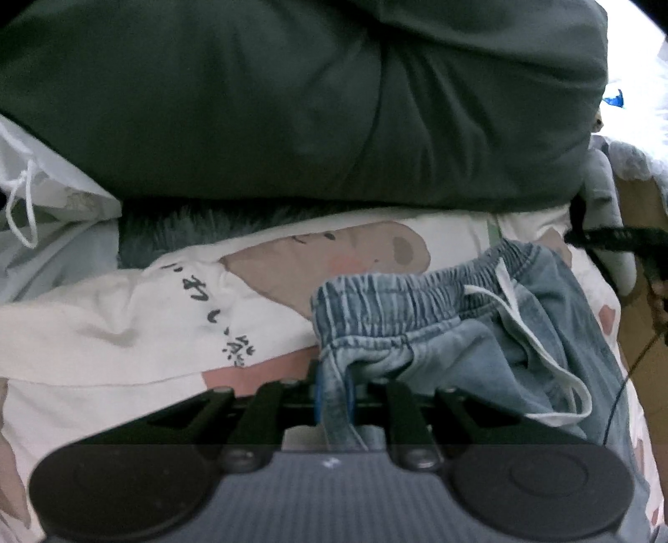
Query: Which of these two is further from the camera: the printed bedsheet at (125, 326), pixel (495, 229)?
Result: pixel (495, 229)
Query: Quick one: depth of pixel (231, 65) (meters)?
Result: 0.142 meters
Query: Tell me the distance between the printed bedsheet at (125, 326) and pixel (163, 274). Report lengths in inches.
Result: 1.7 inches
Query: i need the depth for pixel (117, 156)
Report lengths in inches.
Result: 6.0 inches
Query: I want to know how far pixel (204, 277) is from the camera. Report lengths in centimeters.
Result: 19.6 centimeters
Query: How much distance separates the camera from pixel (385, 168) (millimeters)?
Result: 257 millimeters
